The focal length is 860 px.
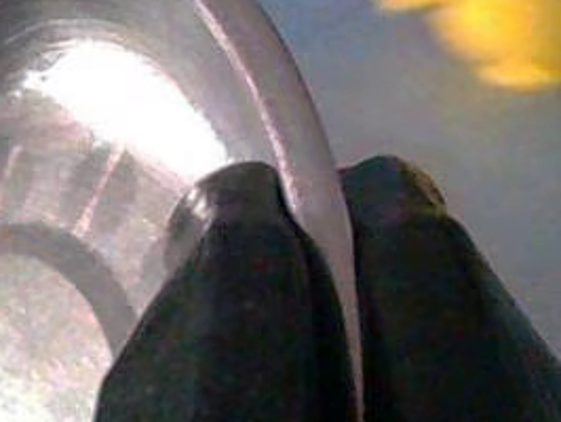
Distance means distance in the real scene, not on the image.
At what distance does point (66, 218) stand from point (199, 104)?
0.034 m

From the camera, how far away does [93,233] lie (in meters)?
0.142

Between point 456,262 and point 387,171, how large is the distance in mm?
20

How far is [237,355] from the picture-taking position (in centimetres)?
6.4

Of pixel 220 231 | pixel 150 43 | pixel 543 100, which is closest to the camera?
pixel 220 231

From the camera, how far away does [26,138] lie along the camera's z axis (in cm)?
15.5

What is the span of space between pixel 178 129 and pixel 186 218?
50mm

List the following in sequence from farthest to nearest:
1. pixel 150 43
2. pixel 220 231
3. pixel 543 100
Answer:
1. pixel 543 100
2. pixel 150 43
3. pixel 220 231

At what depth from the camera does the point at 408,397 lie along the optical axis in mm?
64

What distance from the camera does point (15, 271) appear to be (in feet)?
0.491

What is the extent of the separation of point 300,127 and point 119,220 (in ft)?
0.202

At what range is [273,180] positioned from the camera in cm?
8.6

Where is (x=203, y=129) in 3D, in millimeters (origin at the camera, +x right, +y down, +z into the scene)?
(-12, -12, 130)

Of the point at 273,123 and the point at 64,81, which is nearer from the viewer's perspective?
the point at 273,123

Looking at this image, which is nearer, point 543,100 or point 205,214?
point 205,214

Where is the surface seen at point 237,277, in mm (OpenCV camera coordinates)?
(-3, 5, 69)

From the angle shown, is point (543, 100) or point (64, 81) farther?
point (543, 100)

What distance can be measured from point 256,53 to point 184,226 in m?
0.020

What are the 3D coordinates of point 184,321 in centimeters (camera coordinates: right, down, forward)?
(-0.7, 0.9, 6.8)

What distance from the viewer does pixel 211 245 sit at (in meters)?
0.073

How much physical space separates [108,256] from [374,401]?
0.262ft

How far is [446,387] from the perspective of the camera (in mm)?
63

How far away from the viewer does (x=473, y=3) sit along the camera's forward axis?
1.017 feet
